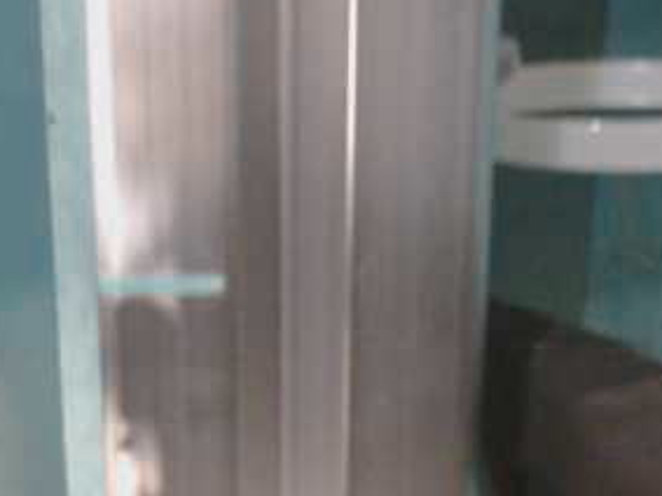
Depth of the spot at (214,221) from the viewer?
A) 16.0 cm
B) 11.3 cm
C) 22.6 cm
B)
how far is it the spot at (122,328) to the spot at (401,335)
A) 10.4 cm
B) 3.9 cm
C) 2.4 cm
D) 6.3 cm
C)
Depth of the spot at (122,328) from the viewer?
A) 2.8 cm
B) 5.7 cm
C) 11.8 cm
C)
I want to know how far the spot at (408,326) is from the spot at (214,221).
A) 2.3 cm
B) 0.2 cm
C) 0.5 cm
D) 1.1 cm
A)
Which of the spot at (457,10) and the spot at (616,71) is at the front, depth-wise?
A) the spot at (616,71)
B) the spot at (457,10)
B)
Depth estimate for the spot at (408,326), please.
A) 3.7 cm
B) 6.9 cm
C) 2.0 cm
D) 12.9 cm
D)
